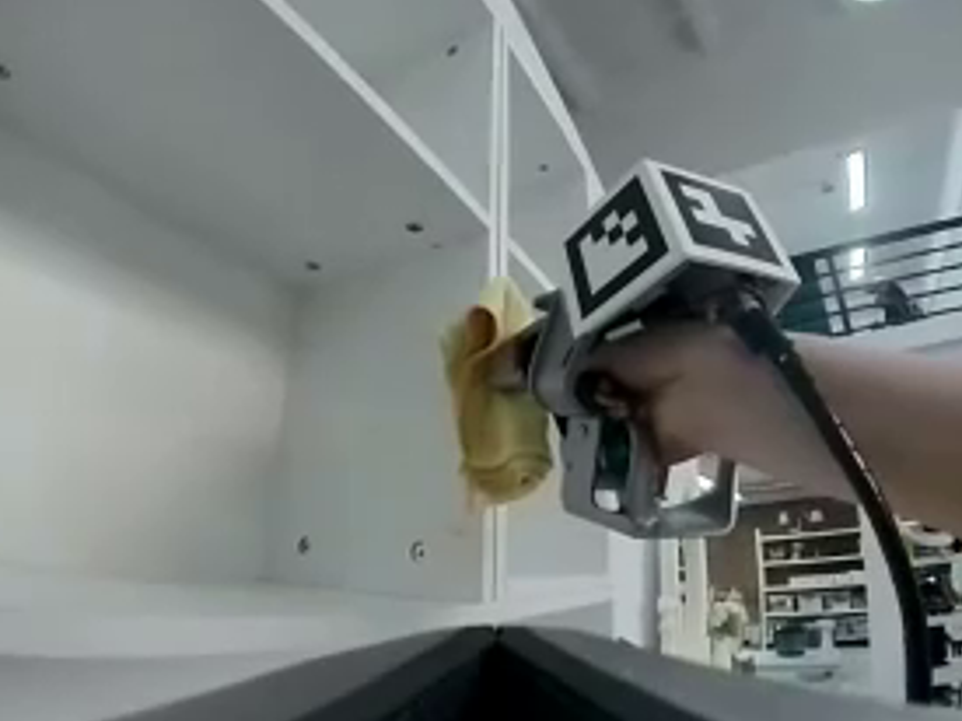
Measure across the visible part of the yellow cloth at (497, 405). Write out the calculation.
Real size ~ 13.9 cm
Edges: (482, 294), (511, 502)
Apparent size = sqrt((511 - 482)**2 + (502 - 294)**2) = 210 px
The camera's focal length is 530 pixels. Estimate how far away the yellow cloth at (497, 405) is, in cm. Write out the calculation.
Distance from the camera = focal length * real size / apparent size = 530 * 13.9 / 210 = 35.1 cm
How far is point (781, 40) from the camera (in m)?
3.293
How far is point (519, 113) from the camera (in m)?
0.678
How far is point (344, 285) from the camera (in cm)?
52.3
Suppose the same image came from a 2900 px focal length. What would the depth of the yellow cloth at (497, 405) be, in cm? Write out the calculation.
Distance from the camera = focal length * real size / apparent size = 2900 * 13.9 / 210 = 192.0 cm
